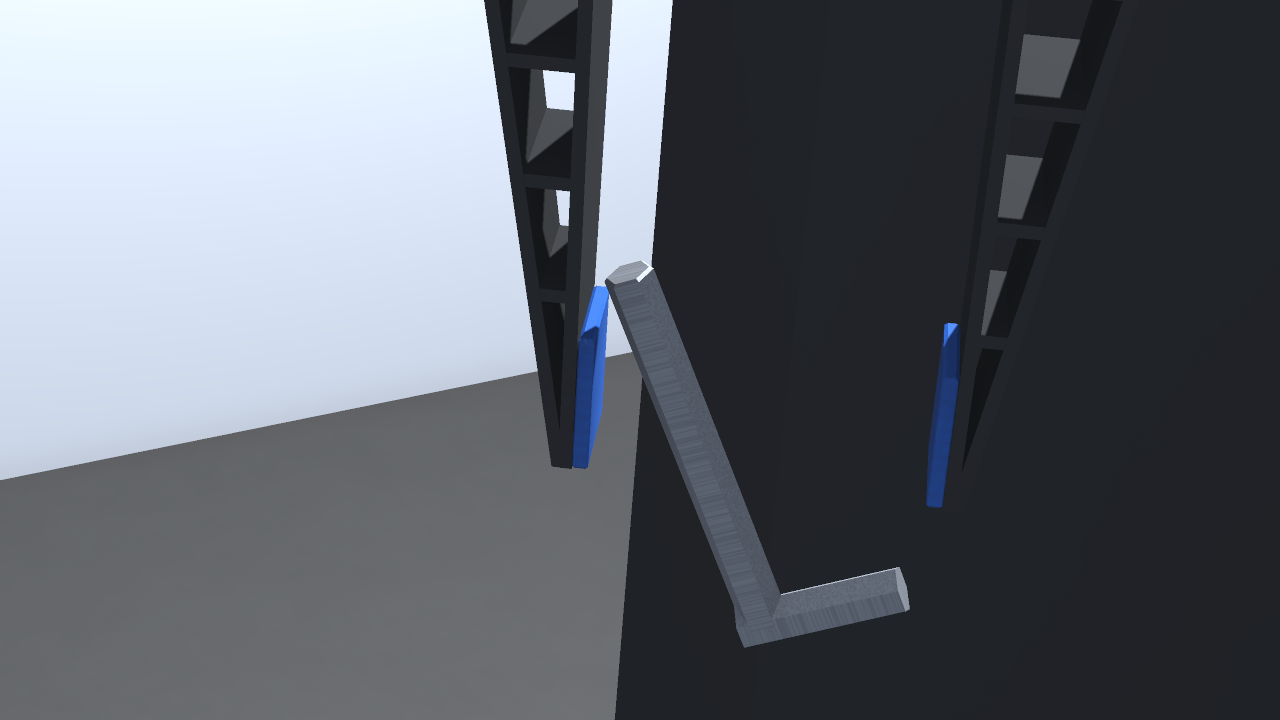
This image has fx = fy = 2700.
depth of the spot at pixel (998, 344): 1.2 feet
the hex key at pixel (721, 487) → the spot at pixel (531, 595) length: 6.8 feet
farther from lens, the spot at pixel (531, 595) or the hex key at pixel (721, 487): The spot at pixel (531, 595)
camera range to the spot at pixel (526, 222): 1.2 feet
